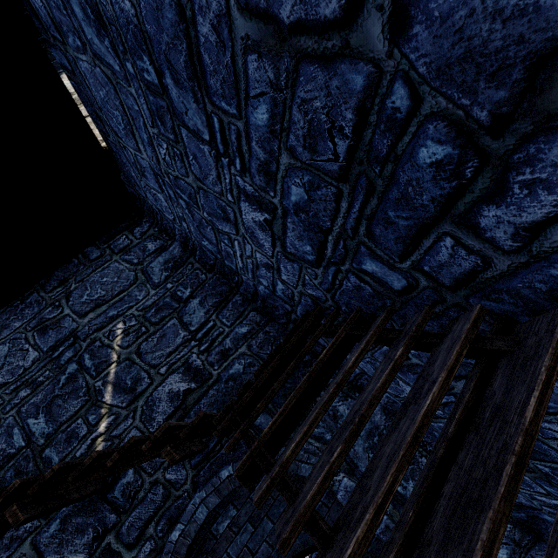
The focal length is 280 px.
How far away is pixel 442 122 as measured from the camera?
1.36m

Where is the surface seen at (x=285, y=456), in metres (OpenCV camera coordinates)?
(0.05, 1.24, 1.95)

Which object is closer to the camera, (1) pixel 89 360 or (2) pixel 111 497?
(2) pixel 111 497

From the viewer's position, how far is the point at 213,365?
5055 mm

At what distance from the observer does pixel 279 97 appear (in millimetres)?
1891

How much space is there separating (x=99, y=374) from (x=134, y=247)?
267 cm

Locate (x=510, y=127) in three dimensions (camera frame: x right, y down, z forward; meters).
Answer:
(1.00, -0.66, 1.21)

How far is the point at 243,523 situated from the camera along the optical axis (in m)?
4.45

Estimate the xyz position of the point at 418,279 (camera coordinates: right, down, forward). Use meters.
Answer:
(1.11, 0.00, 2.22)

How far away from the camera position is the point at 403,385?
12.6 feet

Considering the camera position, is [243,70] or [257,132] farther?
[257,132]

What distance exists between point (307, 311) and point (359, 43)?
115 inches

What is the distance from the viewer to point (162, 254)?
607 cm

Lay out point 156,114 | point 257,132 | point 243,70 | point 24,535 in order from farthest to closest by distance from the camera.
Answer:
1. point 24,535
2. point 156,114
3. point 257,132
4. point 243,70

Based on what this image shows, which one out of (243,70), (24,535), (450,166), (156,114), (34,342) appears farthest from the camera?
(34,342)

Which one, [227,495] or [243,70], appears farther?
[227,495]

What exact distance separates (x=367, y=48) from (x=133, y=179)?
17.5 feet

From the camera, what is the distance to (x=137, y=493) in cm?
417

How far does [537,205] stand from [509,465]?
1163 millimetres

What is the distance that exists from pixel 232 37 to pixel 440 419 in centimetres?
473

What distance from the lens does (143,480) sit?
4.25 meters

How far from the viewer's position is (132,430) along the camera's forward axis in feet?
14.9

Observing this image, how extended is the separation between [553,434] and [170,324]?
17.7ft
